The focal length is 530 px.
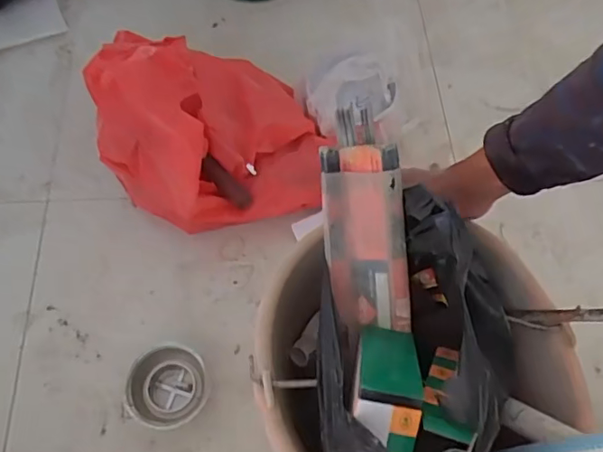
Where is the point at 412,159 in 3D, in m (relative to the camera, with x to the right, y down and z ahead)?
(0.171, -0.102, 0.810)

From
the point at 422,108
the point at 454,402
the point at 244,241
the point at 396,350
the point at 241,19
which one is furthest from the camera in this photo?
the point at 241,19

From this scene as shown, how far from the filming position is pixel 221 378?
65.2 centimetres

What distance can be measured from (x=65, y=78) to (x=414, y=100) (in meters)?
0.56

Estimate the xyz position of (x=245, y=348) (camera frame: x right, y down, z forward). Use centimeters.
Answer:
(-7.2, 15.5, 67.2)

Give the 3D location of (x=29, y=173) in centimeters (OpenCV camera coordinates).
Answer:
(-39.6, -7.7, 77.1)

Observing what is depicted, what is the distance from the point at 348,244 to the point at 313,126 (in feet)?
1.01

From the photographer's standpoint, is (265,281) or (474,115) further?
(474,115)

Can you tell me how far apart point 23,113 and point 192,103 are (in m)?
0.32

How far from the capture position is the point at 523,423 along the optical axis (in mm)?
468

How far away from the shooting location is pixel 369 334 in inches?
18.80

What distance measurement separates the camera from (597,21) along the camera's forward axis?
3.244ft

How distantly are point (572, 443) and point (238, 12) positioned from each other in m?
0.83

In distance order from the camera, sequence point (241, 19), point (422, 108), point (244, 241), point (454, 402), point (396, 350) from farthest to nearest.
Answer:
point (241, 19), point (422, 108), point (244, 241), point (396, 350), point (454, 402)

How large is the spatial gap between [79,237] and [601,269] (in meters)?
0.74

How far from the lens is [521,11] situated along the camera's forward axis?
3.228 ft

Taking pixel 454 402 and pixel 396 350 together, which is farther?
pixel 396 350

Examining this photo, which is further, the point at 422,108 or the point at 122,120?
the point at 422,108

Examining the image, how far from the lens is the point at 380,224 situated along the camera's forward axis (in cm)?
46.7

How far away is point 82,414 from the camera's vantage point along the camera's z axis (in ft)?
2.09

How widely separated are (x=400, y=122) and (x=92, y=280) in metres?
0.49

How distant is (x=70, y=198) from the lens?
2.535 feet

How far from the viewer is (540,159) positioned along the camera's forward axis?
16.37 inches
